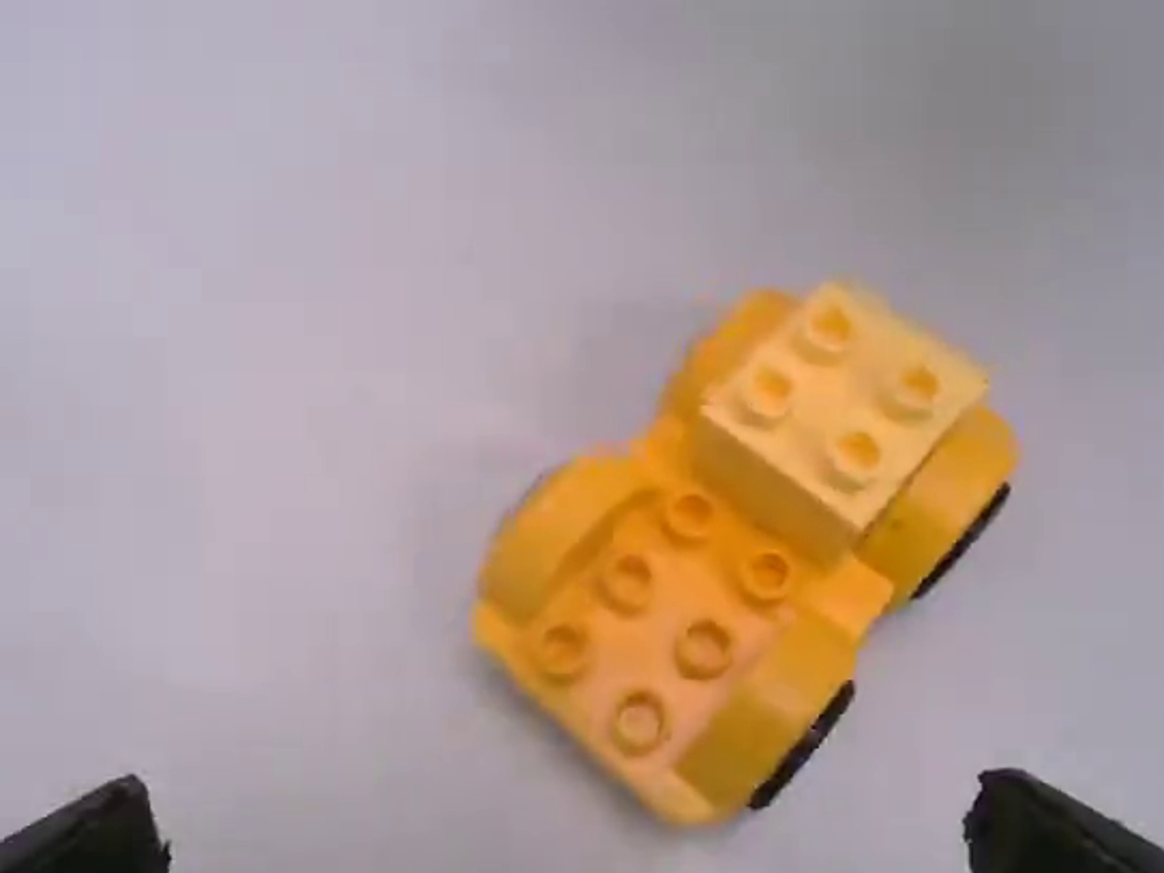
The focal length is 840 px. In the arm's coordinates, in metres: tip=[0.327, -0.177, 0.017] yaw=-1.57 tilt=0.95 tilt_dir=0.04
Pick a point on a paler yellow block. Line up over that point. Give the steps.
Paler yellow block: at (847, 404)
Going straight down, the gripper lands at: (587, 869)
Error right in the picture ≈ 0.045 m
Error up in the picture ≈ 0.066 m
Picture right, in the arm's axes = (cos(yaw), sin(yaw)) = (cos(-1.57), sin(-1.57)) = (0.001, -1.000)
Picture up, in the arm's axes = (-sin(yaw), cos(yaw)) = (1.000, 0.001)
Move = error right * picture right + error up * picture up = 0.045 * (0.001, -1.000) + 0.066 * (1.000, 0.001) = (0.066, -0.045) m
Goal = tip + move = (0.327, -0.177) + (0.066, -0.045) = (0.393, -0.222) m
Length of the move = sqrt(0.066^2 + (-0.045)^2) = 0.080 m
Lined up already (within 0.02 m)? 0.080 >= 0.02, so no
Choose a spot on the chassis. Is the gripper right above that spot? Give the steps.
Chassis: at (644, 640)
Going straight down, the gripper lands at: (587, 869)
Error right in the picture ≈ 0.011 m
Error up in the picture ≈ 0.033 m
Picture right, in the arm's axes = (cos(yaw), sin(yaw)) = (cos(-1.57), sin(-1.57)) = (0.001, -1.000)
Picture up, in the arm's axes = (-sin(yaw), cos(yaw)) = (1.000, 0.001)
Move = error right * picture right + error up * picture up = 0.011 * (0.001, -1.000) + 0.033 * (1.000, 0.001) = (0.033, -0.011) m
Goal = tip + move = (0.327, -0.177) + (0.033, -0.011) = (0.360, -0.188) m
Length of the move = sqrt(0.033^2 + (-0.011)^2) = 0.035 m
Lined up (within 0.02 m)? 0.035 >= 0.02, so no
